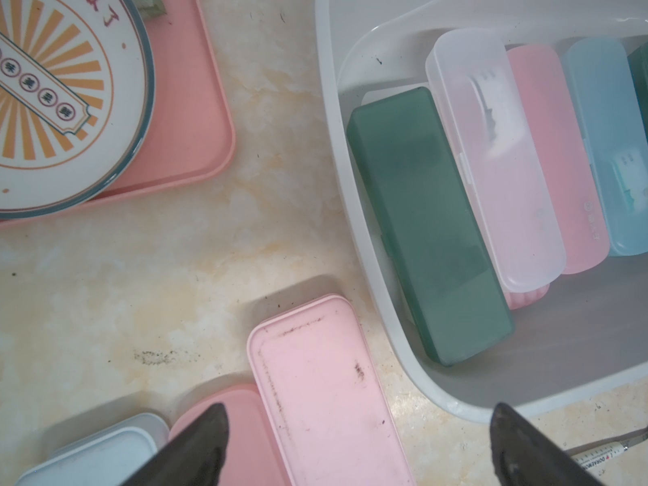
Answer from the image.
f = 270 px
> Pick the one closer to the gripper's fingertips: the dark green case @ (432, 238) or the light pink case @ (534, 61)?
The dark green case.
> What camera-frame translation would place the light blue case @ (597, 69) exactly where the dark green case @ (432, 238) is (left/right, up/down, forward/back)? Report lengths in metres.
Left: 0.177m, then down: 0.158m, then back: 0.057m.
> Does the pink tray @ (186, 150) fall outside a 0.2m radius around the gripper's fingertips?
Yes.
